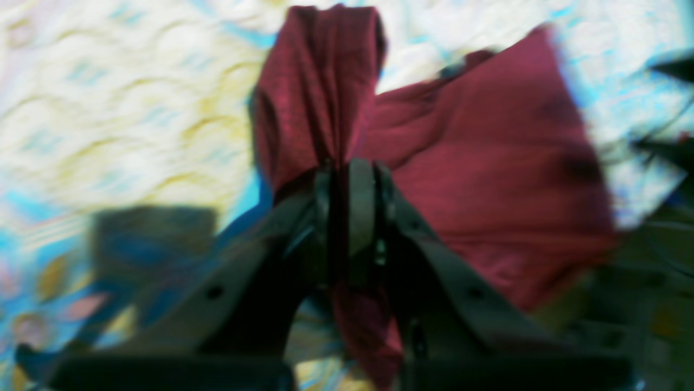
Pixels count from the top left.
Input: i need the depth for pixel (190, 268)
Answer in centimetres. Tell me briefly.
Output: Pixel (190, 268) sits 13.0 centimetres from the camera.
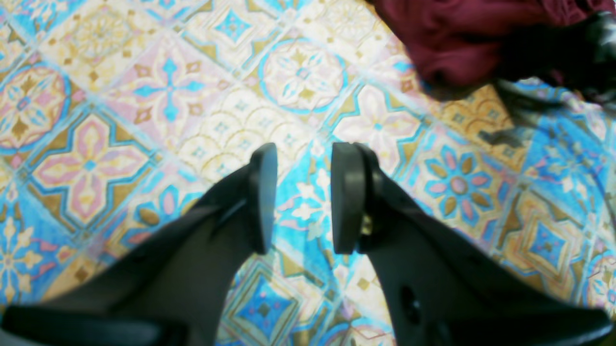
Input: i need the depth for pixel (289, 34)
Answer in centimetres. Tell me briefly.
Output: Pixel (289, 34) sits 26.2 centimetres from the camera.
